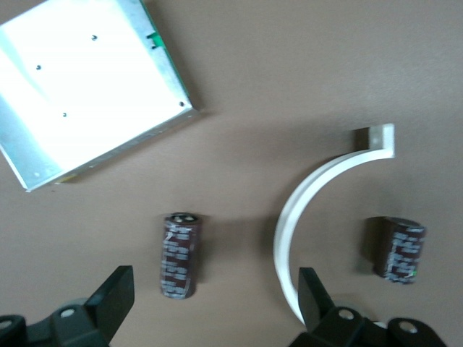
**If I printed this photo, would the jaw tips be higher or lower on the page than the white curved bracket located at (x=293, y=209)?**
Lower

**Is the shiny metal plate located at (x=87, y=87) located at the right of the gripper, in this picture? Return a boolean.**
False

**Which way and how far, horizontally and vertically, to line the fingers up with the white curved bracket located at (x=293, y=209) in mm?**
Right by 54 mm, up by 34 mm

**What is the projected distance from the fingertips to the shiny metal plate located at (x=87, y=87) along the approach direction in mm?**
28 mm

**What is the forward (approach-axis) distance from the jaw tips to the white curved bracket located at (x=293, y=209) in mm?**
47 mm

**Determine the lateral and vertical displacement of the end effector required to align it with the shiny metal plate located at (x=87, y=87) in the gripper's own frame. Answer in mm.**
Left by 85 mm, up by 119 mm

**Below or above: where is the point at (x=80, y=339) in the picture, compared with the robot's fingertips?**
Below

